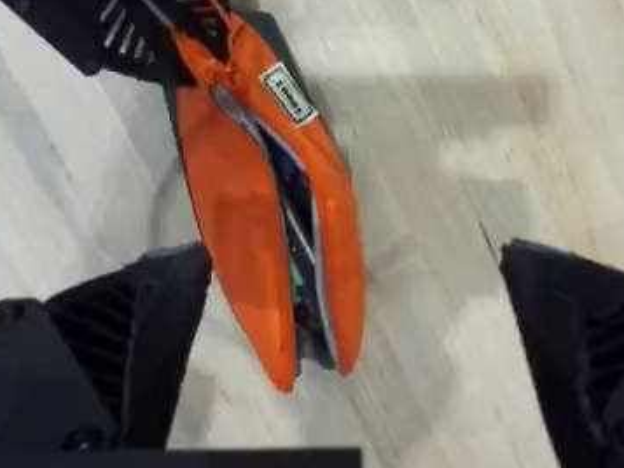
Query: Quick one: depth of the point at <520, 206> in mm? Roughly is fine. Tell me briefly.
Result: Somewhere near 420 mm.
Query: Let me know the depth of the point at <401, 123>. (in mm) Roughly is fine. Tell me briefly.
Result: 411 mm, roughly.
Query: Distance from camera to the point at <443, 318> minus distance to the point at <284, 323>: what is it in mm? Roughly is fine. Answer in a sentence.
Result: The point at <443, 318> sits 91 mm further back.
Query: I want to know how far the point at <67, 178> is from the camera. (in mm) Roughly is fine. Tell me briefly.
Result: Estimated at 423 mm.
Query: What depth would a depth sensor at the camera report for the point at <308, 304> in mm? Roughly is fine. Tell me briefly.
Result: Depth: 391 mm.
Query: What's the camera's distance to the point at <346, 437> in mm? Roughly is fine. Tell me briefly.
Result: About 458 mm.
